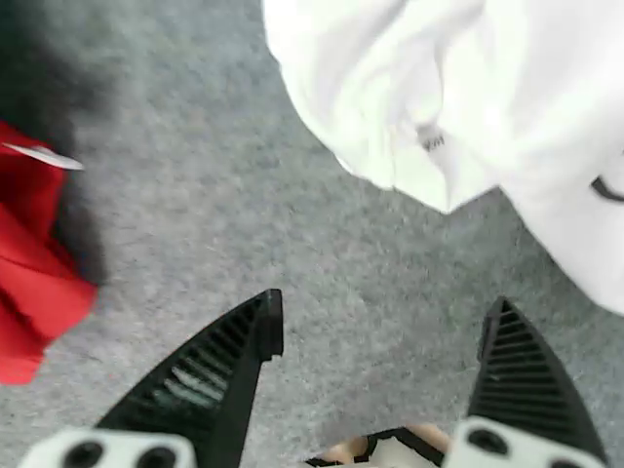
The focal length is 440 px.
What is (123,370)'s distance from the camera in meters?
0.213

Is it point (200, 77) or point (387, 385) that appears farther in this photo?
point (387, 385)

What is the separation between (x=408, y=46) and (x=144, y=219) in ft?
0.386

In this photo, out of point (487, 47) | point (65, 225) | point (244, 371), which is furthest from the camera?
point (65, 225)

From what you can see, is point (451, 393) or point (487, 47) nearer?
point (487, 47)

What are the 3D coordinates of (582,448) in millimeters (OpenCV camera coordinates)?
(47, 36, 73)

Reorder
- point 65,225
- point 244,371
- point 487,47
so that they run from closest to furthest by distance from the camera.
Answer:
point 244,371
point 487,47
point 65,225

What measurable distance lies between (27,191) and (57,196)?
0.015 meters

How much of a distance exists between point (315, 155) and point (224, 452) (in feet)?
0.368

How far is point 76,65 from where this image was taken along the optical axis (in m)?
0.156

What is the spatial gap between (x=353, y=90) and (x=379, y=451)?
189 mm

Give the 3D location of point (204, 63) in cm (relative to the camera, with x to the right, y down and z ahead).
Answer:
(-3.4, -5.8, 15.6)

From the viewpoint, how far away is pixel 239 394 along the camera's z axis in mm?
97

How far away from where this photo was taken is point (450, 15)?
0.142 metres

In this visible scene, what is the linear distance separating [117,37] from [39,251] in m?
0.079

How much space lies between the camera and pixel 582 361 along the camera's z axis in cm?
21.5

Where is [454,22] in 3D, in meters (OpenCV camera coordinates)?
(0.049, -0.067, 0.144)

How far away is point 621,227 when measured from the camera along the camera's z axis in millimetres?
177

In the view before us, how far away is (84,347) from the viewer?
209mm

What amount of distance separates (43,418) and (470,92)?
25.6cm

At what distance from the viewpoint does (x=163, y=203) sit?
6.94 inches

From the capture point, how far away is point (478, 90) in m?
0.150

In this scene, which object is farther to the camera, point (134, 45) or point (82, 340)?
point (82, 340)
